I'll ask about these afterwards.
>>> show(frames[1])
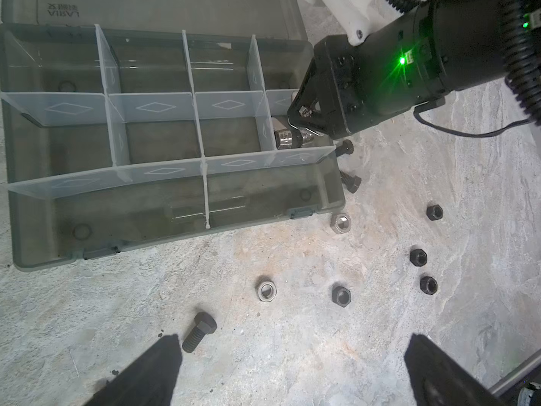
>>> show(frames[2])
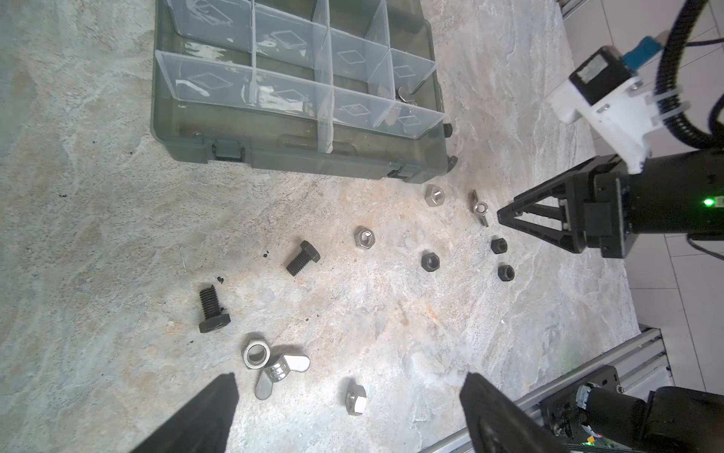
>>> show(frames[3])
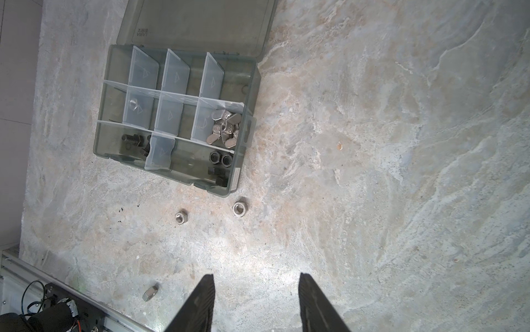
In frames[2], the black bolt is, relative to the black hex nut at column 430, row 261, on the left.
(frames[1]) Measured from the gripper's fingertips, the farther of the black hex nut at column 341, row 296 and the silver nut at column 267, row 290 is the black hex nut.
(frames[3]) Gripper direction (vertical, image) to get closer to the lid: up.
